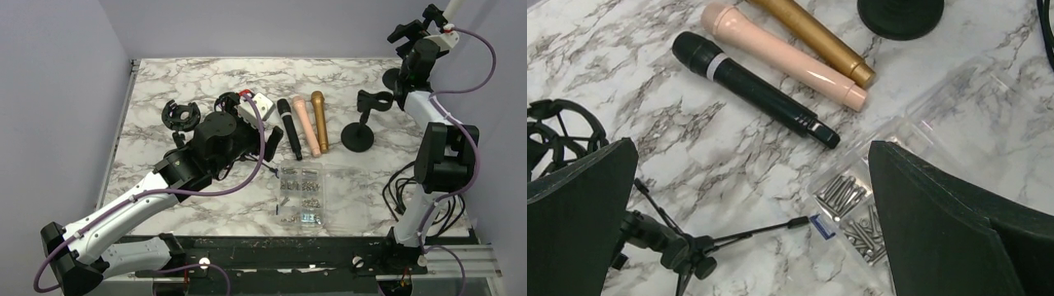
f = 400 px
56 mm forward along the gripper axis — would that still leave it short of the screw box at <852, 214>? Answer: Yes
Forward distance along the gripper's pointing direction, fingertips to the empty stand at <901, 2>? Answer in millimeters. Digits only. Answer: 348
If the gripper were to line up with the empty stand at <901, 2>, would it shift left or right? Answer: right
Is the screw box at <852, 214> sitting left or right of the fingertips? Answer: right
